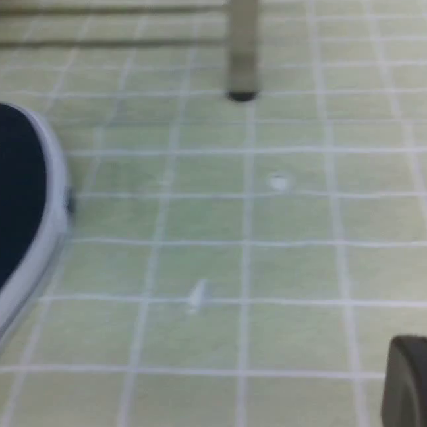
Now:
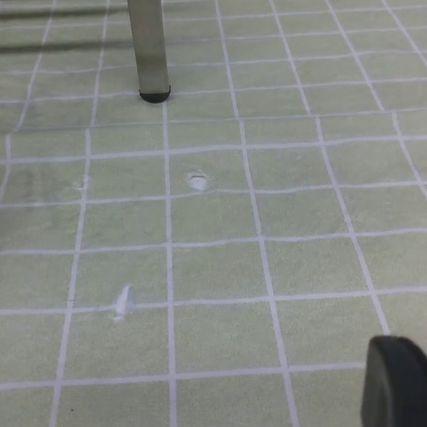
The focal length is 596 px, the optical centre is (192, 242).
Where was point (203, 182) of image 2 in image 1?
[285, 182]
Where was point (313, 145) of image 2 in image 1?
[401, 151]
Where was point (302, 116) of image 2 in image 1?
[390, 122]
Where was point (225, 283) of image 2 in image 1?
[300, 285]
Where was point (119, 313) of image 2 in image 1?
[194, 306]
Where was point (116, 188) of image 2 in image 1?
[198, 184]
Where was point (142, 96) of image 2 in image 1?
[229, 95]
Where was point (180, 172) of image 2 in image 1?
[261, 172]
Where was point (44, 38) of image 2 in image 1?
[137, 34]
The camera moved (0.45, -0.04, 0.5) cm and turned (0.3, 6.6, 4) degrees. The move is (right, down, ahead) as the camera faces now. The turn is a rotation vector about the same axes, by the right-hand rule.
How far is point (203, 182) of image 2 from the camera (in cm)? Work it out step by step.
In image 1: (285, 182)
Lens distortion: small
With the camera's turn undone = (285, 182) rotated by (-0.3, -6.6, -4) degrees = (211, 182)
Parallax in x = 211 - 203 = 8 px, too small to triangulate
Depth by eye ≈ 34.6 cm
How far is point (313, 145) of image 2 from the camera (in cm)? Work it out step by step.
In image 1: (401, 151)
Lens distortion: small
With the camera's turn undone = (401, 151) rotated by (-0.3, -6.6, -4) degrees = (320, 146)
Parallax in x = 320 - 313 = 7 px, too small to triangulate
Depth by eye ≈ 36.9 cm
